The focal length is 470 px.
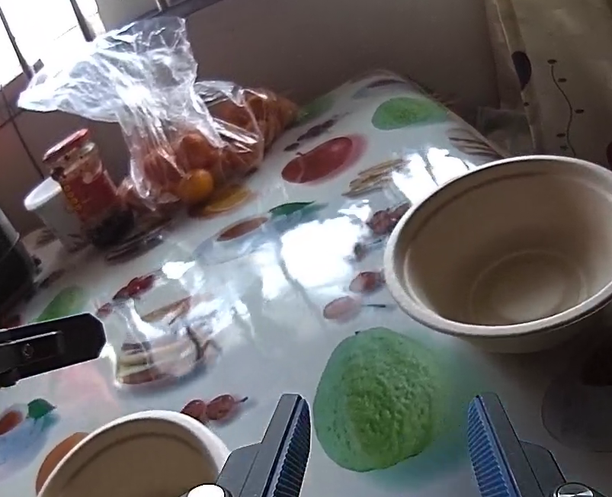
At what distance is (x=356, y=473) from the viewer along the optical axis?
0.660ft

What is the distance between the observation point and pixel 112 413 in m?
0.301

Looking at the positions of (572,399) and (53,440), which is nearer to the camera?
(572,399)

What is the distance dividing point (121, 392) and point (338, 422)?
177mm

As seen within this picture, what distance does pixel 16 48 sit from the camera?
66.7cm

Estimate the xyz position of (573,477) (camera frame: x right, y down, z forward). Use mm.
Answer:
(106, 93, 151)

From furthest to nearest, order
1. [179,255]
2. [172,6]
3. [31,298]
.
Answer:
1. [172,6]
2. [31,298]
3. [179,255]

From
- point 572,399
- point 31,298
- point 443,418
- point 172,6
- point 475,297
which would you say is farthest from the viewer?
point 172,6

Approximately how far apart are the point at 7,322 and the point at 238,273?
14.08 inches

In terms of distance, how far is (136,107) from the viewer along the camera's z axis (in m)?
0.525

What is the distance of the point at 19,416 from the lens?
34.3cm

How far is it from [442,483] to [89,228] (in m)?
0.494

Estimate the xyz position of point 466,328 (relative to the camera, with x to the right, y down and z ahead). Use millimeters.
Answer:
(63, 31, 177)

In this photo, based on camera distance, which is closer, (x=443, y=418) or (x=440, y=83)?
(x=443, y=418)

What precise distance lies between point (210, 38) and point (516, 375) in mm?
659

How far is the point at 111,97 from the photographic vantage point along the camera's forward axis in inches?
20.99

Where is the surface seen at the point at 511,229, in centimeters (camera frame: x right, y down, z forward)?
(11.9, -1.3, 25.4)

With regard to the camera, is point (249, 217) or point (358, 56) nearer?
point (249, 217)

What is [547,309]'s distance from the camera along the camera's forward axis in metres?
0.222

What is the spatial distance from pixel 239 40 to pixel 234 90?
163 mm

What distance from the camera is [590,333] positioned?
0.653 ft

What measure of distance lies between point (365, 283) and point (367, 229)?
63mm

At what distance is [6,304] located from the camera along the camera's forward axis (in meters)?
0.523
